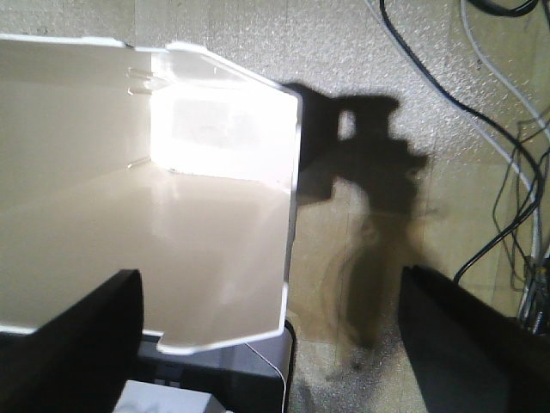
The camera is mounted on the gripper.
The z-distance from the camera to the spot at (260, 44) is 72.3 cm.
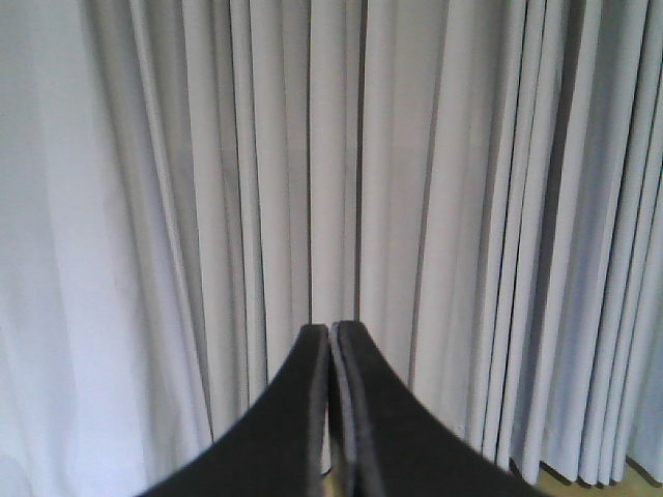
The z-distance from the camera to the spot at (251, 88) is 99.1 cm.
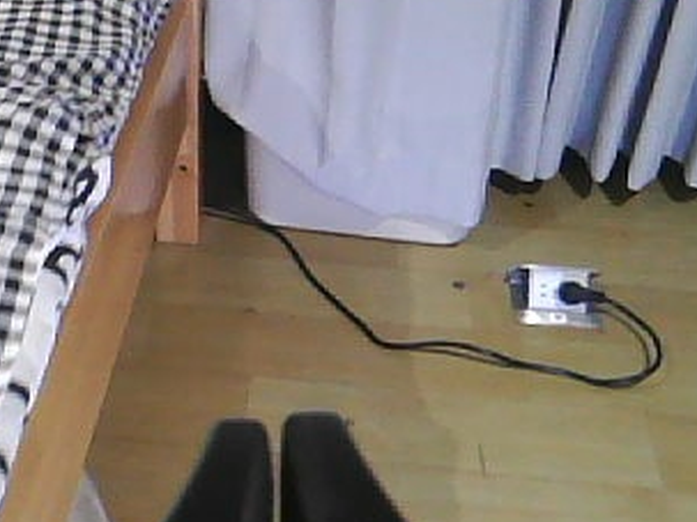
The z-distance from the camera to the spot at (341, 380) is 144.0 cm.
